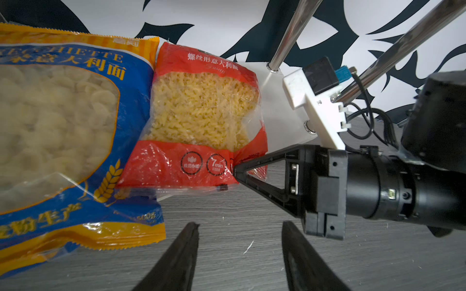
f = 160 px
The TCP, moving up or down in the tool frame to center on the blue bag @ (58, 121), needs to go 4.0 centimetres up.
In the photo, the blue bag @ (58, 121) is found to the left of the gripper.
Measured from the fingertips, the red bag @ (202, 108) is 14.0 centimetres away.
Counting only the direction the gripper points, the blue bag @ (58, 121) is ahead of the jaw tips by 6.5 centimetres.
